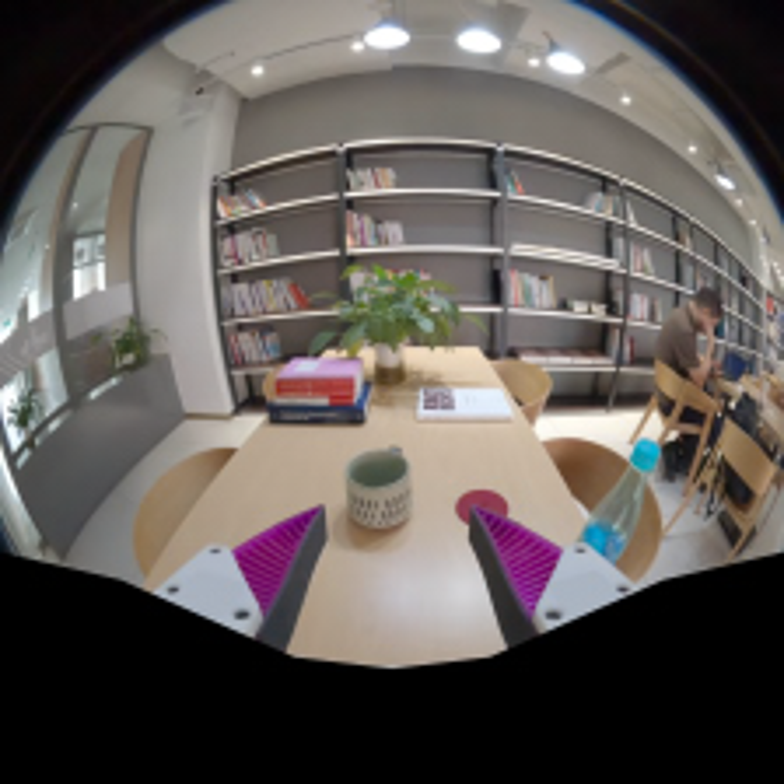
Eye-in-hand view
Prompt: Width of the patterned cup please. Roughly is fine.
Response: Measured across, the patterned cup comes to 86 millimetres.

Prompt: distance camera the light wooden table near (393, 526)
Roughly is fine.
Response: In this image, the depth of the light wooden table is roughly 431 millimetres.

Prompt: I want to know how far the leafy potted plant is from the camera. Roughly is fine.
Response: The range from the camera to the leafy potted plant is 775 millimetres.

Prompt: From the leafy potted plant near (393, 313), how far is the light wooden table? Roughly is fine.
Response: Straight-line distance, the leafy potted plant to the light wooden table: 532 millimetres.

